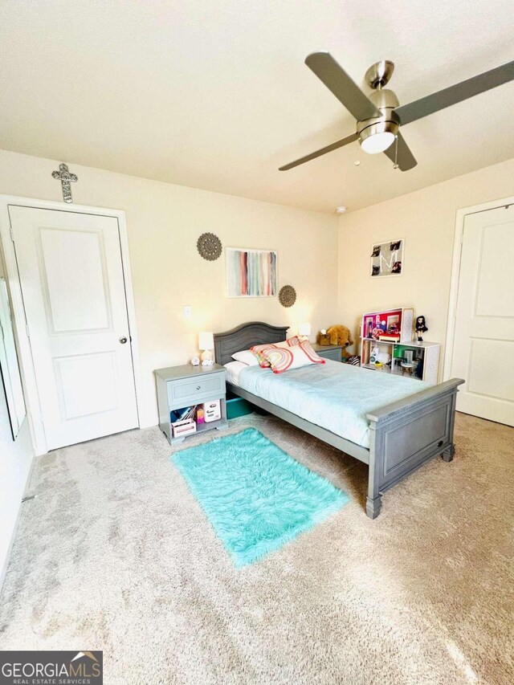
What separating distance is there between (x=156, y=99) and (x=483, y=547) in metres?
3.19

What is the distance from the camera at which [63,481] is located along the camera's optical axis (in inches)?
86.2

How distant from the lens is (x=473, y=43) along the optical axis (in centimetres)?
139

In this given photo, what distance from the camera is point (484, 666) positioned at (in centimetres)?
104

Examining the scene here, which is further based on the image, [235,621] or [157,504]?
[157,504]

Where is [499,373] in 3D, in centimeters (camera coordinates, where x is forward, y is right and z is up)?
(291, 252, -32)

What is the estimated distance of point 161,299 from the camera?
3008 mm

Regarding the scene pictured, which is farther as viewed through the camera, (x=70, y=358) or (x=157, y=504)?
(x=70, y=358)

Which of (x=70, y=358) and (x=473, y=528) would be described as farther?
(x=70, y=358)

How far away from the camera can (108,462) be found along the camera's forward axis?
2.44 meters

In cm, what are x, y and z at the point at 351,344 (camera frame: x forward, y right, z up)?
(429, 144, -2)

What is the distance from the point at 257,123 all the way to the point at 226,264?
5.10 feet

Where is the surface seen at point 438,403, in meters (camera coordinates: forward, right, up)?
(2.06, 1.33, -0.45)

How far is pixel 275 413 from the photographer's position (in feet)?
8.40

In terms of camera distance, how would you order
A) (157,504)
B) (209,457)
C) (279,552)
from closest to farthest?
(279,552) → (157,504) → (209,457)

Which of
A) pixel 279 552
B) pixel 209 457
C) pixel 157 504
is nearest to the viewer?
pixel 279 552

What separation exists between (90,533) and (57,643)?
0.59 meters

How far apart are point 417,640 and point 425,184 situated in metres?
3.80

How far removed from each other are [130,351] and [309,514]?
2.23m

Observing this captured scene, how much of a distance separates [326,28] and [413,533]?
264 centimetres

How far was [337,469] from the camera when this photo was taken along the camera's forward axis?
2238 millimetres

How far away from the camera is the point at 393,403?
184 centimetres

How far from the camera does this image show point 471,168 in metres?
2.79
